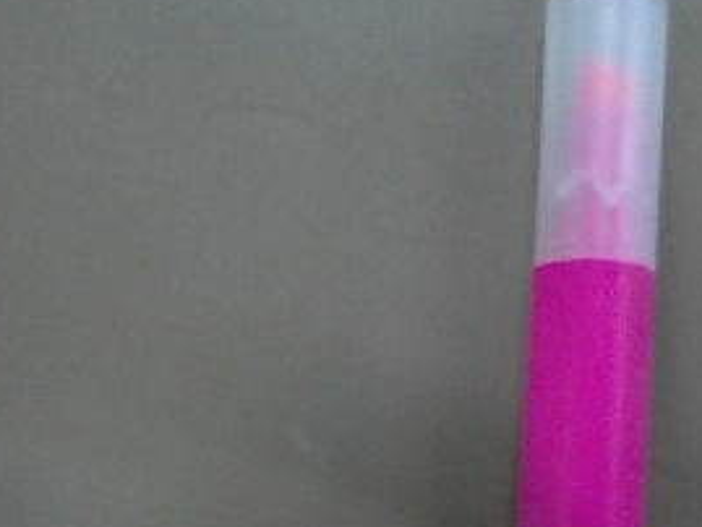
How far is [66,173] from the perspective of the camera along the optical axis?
163 millimetres

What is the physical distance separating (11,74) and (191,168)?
2.7cm

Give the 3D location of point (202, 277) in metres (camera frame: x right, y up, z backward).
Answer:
(-0.019, -0.002, -0.160)

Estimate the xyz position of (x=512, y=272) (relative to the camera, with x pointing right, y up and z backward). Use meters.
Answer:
(0.021, -0.001, -0.158)

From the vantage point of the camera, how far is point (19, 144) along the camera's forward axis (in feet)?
0.538

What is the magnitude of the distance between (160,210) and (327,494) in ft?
0.141

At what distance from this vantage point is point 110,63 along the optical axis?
165 millimetres

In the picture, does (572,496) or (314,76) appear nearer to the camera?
(572,496)

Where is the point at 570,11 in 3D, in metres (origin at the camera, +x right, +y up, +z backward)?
(0.028, 0.032, -0.157)

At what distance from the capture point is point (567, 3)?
0.157m

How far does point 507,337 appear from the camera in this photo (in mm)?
157

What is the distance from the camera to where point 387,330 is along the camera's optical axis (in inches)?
6.21

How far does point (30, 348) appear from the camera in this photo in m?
0.159

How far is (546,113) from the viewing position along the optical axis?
15.7 centimetres

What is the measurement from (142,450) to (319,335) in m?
0.027

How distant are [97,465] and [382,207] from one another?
0.163 feet

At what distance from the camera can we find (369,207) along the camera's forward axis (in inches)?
6.33

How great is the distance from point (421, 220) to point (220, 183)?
27 mm
